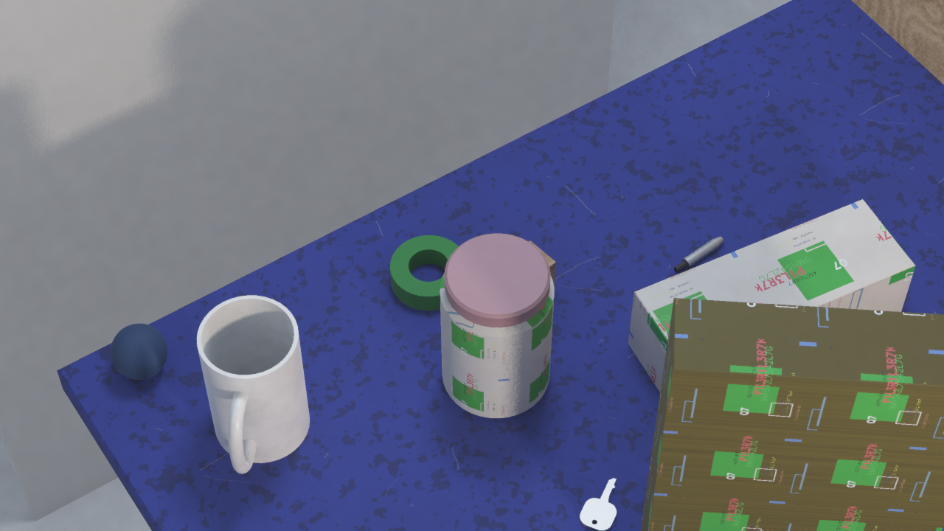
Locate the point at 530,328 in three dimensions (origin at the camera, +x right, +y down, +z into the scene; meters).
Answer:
(0.041, 0.045, 1.321)

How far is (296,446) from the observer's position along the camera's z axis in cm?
139.2

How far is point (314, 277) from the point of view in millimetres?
1489

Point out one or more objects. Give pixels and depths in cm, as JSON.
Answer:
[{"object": "jar", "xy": [496, 325], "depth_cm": 131.1}, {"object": "key", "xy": [599, 511], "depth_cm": 135.6}]

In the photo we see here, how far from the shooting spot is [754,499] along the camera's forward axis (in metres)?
1.194

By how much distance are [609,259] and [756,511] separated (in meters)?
0.343

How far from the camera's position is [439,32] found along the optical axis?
1964 millimetres

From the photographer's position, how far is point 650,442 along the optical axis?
54.95 inches

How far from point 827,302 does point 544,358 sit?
0.706ft

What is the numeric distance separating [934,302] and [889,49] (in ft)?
0.899

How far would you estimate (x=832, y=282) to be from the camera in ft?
4.590

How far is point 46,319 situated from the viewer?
6.309ft

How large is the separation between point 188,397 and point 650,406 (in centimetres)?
35.1

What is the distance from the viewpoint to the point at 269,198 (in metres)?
1.996

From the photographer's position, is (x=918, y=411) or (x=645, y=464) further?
(x=645, y=464)

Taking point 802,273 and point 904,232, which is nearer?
point 802,273

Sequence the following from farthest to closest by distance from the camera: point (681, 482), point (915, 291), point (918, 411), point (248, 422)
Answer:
point (915, 291), point (248, 422), point (681, 482), point (918, 411)

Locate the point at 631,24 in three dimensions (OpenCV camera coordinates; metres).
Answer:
(0.226, -0.341, 2.647)
